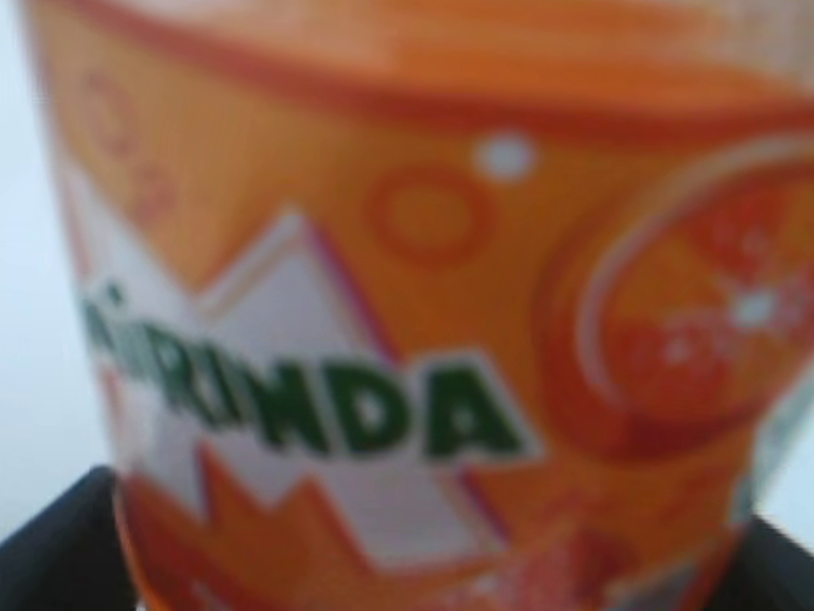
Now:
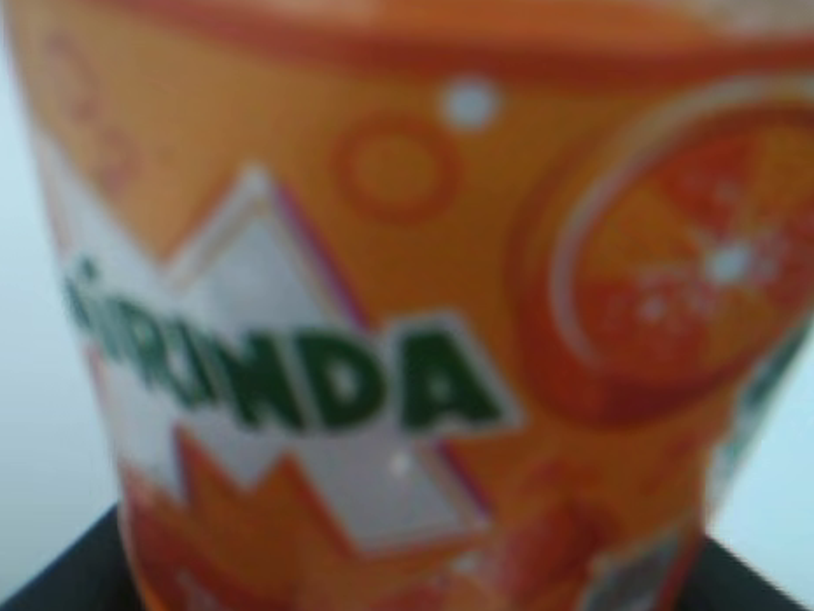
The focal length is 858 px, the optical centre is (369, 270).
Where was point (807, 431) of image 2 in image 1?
out of view
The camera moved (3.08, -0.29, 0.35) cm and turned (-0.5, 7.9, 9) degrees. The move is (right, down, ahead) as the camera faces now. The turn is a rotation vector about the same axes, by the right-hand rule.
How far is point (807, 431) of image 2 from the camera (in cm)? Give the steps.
Match in image 1: out of view, so can't triangulate
Depth ≈ 23.4 cm
